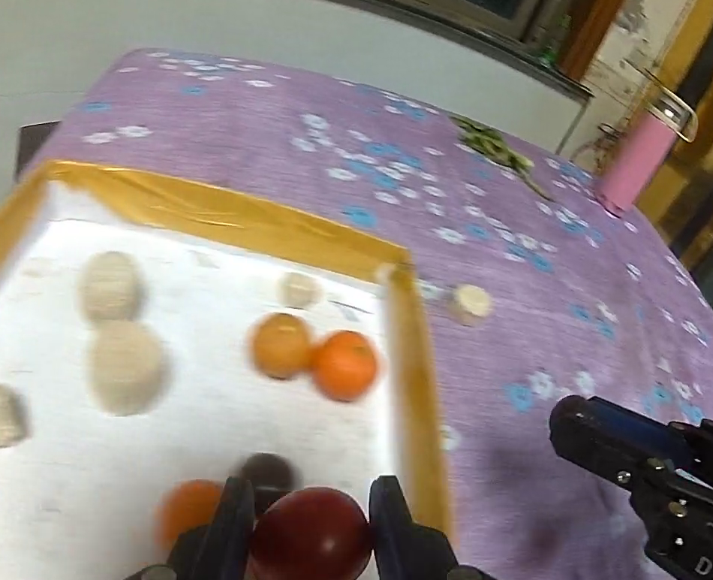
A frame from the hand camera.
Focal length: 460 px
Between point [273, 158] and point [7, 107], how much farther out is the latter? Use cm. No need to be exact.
Around 61 cm, I think.
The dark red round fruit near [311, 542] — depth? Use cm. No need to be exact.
Roughly 9 cm.
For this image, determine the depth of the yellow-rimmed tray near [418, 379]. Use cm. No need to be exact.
About 22 cm.
